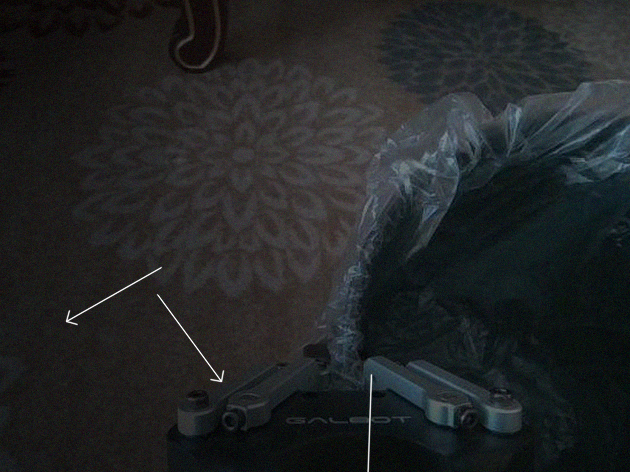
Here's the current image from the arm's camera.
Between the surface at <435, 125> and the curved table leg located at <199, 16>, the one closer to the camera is the surface at <435, 125>.
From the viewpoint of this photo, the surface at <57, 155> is 619 mm away.
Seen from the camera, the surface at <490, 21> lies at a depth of 880 mm.
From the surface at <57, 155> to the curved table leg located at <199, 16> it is 284 mm.
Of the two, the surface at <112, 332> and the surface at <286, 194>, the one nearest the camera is the surface at <112, 332>.
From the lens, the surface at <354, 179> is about 628 mm away.
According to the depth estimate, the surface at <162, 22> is 816 mm from the camera.
